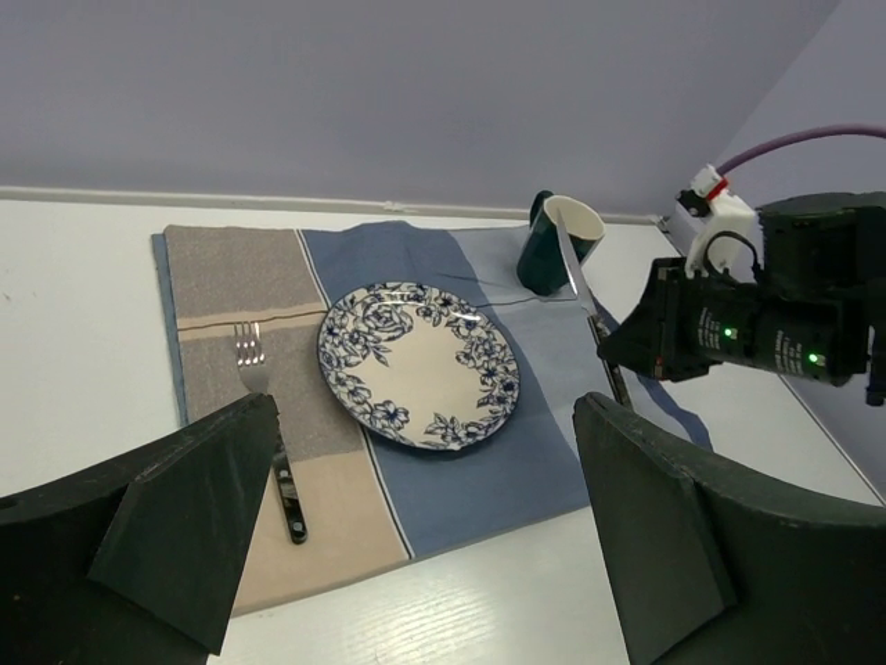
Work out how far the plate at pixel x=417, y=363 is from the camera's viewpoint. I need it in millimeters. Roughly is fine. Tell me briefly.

It's 569 millimetres away.

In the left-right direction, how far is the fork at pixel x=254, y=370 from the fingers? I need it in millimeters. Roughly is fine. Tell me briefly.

It's 173 millimetres to the left.

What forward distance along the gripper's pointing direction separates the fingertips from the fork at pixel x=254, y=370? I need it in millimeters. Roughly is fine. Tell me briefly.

That'd be 214 millimetres.

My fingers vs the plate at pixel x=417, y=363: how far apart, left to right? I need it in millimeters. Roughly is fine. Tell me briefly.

It's 24 millimetres to the left.

